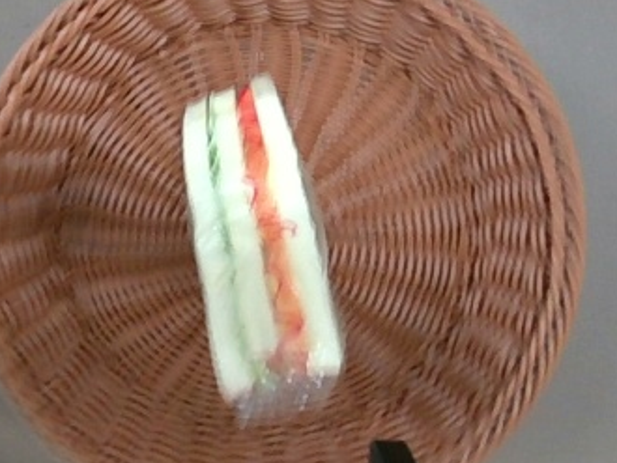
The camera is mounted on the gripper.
1. Could you check if the basket @ (432,135) is closer to the camera than 0.62 m?
[A] Yes [B] No
A
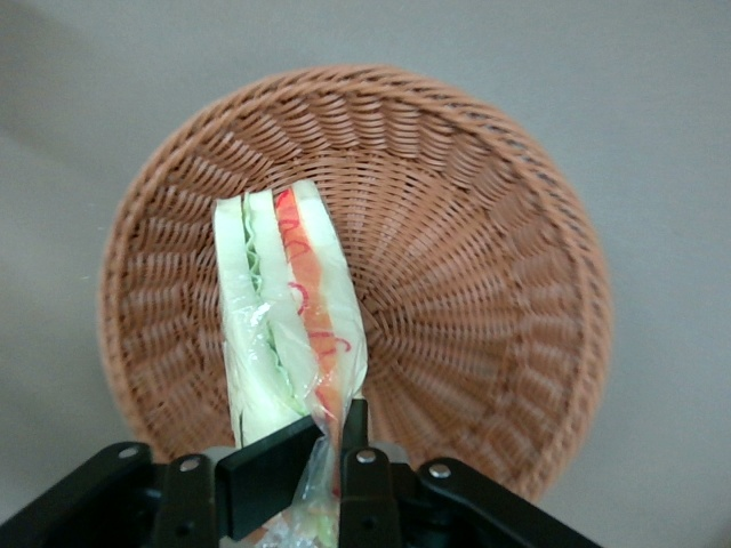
2. Could you check if the basket @ (481,263) is closer to the camera than 0.2 m?
[A] No [B] Yes
A
